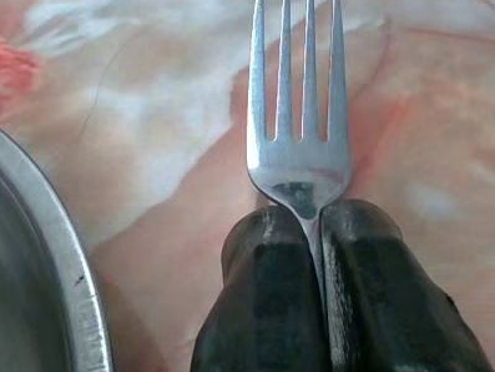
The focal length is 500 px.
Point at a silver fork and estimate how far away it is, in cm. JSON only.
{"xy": [303, 174], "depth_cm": 12.6}
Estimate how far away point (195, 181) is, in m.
0.126
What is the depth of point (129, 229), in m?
0.120
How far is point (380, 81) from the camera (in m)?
0.140
